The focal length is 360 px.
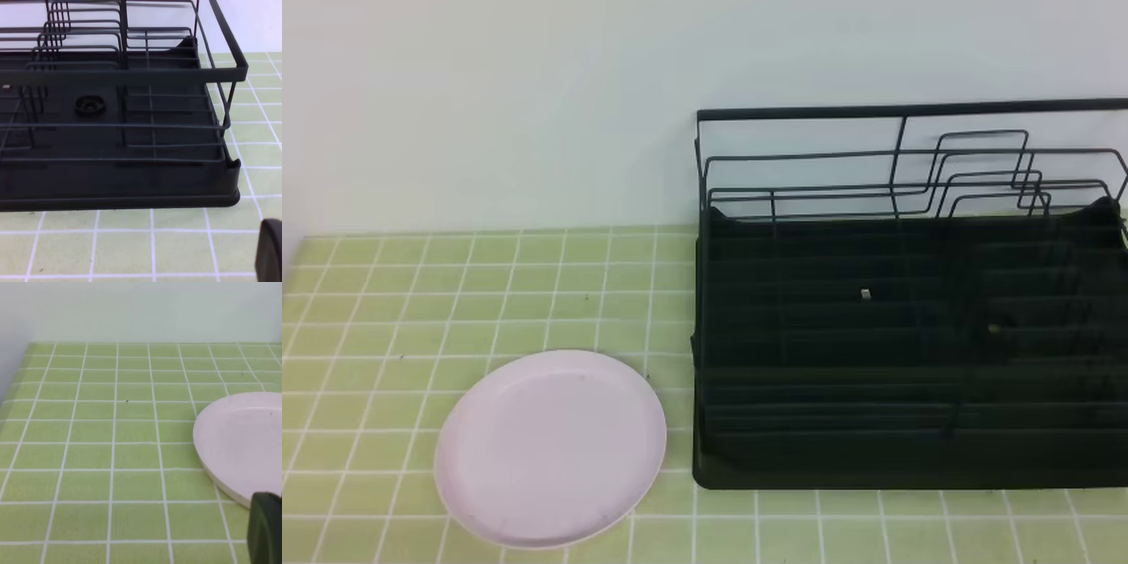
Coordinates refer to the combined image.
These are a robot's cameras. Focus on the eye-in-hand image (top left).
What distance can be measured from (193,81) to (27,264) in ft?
0.663

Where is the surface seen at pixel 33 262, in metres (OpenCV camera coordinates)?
(-0.090, 0.101, 0.296)

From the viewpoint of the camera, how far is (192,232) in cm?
32.3

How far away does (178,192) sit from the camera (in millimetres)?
345

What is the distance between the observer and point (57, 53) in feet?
1.846

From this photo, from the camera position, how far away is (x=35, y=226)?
325 mm

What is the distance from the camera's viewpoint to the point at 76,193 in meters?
0.344

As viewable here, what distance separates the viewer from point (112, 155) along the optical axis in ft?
1.265

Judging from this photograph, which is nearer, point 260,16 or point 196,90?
point 196,90

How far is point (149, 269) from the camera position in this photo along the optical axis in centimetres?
29.4

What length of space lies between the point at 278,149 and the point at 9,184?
0.298 m

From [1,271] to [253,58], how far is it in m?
0.487

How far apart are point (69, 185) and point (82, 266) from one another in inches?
3.41

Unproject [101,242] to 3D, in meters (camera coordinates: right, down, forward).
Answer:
(-0.035, 0.089, 0.312)

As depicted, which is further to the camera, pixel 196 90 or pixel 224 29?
pixel 196 90

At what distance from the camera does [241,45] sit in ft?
1.989

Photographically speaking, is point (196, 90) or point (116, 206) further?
point (196, 90)
